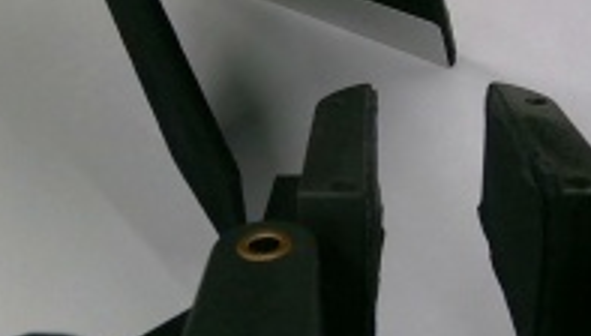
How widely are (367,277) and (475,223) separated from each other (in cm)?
10.9

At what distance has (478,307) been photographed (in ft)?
0.549

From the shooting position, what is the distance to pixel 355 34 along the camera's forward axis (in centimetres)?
21.9

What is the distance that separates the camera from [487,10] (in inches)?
8.40

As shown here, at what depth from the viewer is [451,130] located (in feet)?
0.637

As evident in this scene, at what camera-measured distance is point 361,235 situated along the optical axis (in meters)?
0.076

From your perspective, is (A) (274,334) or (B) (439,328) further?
(B) (439,328)

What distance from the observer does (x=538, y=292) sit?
7.6 cm

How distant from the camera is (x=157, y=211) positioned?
20.1cm

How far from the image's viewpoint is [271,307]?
0.063 metres

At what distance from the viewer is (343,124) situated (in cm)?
9.2

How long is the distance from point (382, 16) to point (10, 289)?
0.134 meters

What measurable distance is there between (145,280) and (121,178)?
3.5cm

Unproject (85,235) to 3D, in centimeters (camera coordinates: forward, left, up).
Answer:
(20.3, 6.0, -1.9)

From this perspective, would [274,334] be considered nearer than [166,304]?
Yes

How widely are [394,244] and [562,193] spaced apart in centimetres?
11.1

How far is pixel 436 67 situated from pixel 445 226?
5.5 cm

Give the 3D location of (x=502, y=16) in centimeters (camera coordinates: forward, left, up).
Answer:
(21.1, -7.0, 5.1)

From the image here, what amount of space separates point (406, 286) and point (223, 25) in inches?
4.55

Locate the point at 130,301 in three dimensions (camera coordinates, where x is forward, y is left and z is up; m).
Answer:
(0.189, 0.044, -0.036)
